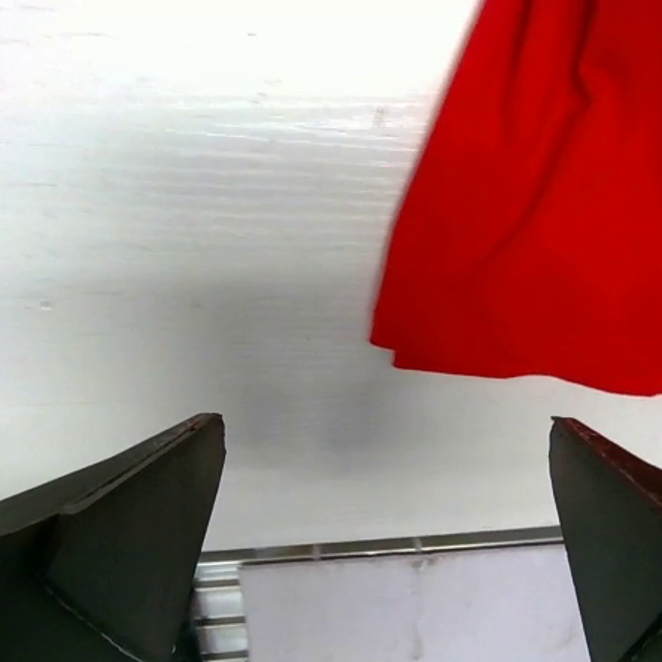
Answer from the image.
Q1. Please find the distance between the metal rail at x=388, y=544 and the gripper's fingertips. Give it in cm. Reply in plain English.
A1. Straight-line range from the fingertips to the metal rail at x=388, y=544: 17.4cm.

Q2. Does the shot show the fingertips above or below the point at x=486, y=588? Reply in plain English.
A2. The fingertips appear above the point at x=486, y=588 in the shot.

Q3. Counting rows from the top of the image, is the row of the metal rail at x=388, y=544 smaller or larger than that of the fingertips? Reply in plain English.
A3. The row number is larger for the metal rail at x=388, y=544.

